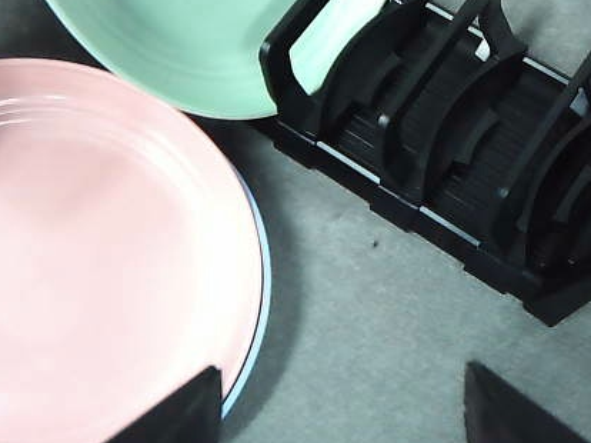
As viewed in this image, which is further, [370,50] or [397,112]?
[370,50]

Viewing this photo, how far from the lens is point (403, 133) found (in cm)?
33.2

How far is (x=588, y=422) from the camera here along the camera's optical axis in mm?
287

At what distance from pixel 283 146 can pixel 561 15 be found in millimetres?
179

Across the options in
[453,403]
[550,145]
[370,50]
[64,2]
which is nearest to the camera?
[64,2]

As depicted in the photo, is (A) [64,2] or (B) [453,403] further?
(B) [453,403]

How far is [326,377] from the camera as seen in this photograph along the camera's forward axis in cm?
30.3

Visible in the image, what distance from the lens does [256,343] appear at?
0.284 metres

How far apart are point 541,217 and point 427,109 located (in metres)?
0.082

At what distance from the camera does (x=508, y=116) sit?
33.5 centimetres

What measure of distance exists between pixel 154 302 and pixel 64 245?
0.055 meters

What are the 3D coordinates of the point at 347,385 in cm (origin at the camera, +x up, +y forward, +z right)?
(-7.7, 30.1, 2.5)

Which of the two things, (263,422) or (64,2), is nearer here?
(64,2)

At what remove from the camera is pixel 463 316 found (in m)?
0.308

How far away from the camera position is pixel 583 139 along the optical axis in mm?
311

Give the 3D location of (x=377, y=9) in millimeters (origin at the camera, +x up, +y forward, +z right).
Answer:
(115, 348, 45)

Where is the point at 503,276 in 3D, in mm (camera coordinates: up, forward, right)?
(-26, 299, 98)

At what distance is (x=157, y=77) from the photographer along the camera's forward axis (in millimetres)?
291

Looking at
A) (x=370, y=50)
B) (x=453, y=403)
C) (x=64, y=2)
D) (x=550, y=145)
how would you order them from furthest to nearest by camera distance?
(x=370, y=50) > (x=550, y=145) > (x=453, y=403) > (x=64, y=2)

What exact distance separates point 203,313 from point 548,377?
16.6 cm

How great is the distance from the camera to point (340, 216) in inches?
13.02

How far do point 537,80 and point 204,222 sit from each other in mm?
189

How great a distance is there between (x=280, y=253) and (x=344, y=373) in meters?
0.068
